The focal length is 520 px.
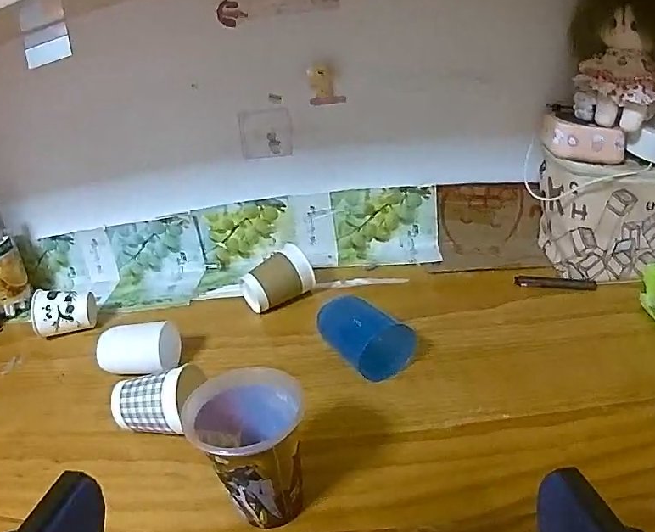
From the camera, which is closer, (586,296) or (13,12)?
(13,12)

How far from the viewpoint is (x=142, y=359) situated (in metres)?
0.55

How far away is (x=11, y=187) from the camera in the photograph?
29.47 inches

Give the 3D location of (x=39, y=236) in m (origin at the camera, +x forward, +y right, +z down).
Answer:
(0.788, -0.482, -0.060)

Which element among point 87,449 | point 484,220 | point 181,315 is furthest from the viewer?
point 484,220

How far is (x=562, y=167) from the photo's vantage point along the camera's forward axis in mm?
613

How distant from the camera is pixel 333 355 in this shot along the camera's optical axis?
574mm

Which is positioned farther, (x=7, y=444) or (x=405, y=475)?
(x=7, y=444)

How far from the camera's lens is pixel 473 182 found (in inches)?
28.80

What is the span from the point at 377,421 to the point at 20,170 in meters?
0.68

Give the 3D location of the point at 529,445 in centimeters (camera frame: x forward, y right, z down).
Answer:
(41.9, 17.9, 15.4)

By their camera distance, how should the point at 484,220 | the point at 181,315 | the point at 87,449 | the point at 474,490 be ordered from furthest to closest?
1. the point at 484,220
2. the point at 181,315
3. the point at 87,449
4. the point at 474,490

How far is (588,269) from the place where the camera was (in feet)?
2.06

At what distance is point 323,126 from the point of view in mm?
706

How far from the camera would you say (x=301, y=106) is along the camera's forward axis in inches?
27.38

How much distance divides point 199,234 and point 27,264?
0.33 meters

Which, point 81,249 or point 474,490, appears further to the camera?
point 81,249

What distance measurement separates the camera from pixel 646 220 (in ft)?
1.93

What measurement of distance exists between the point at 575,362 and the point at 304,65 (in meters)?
0.50

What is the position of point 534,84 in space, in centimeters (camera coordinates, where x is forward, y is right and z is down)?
(66.3, 28.5, -25.9)

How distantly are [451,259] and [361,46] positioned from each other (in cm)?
32.4

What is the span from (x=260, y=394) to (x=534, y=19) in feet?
1.96

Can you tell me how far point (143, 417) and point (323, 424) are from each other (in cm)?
17.1
